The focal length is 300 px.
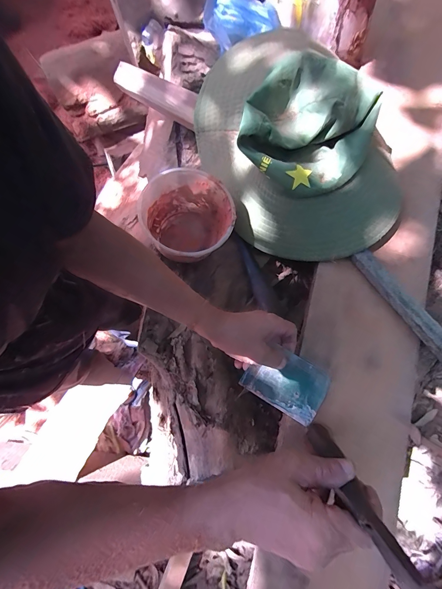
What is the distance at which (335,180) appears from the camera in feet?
1.28

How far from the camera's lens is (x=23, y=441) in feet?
3.65

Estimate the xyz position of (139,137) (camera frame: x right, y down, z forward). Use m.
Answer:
(-0.377, -0.724, 1.363)

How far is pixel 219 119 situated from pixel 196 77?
14.7cm

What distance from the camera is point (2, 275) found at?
264 mm

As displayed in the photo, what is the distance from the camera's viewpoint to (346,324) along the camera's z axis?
443 mm

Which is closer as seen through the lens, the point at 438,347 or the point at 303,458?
the point at 303,458

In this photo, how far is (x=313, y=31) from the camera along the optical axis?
46.7 cm

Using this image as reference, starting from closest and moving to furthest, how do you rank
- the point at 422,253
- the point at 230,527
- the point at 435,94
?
the point at 230,527 < the point at 422,253 < the point at 435,94

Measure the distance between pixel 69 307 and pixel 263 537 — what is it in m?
0.43

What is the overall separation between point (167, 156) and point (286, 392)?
1.444 feet

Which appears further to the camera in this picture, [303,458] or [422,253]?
[422,253]

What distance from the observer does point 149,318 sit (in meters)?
0.49

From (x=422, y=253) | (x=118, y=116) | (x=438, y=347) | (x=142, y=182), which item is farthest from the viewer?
(x=118, y=116)

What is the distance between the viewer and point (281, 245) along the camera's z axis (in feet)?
1.47

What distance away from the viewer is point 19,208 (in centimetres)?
25.2

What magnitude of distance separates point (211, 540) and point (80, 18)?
98.49 inches

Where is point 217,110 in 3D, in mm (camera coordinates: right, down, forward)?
(-5, -275, 443)

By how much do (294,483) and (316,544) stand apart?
0.04 meters

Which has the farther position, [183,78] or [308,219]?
[183,78]

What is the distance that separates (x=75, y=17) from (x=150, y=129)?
1878 mm

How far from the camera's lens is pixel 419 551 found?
1.14m

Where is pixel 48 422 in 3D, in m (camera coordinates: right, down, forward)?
(-0.663, 0.494, 1.141)
